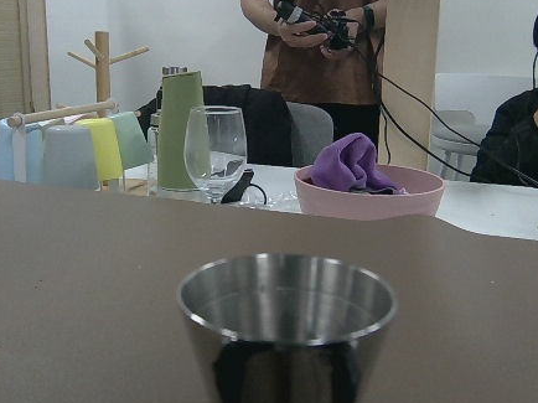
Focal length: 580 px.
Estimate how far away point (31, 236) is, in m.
0.510
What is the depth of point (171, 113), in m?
0.740
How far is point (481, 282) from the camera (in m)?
0.422
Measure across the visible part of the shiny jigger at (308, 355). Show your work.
Actual size ~ 3.8 cm
Edge pixels: (195, 355), (376, 355)
Size in the image = 376 - 195 = 181 px
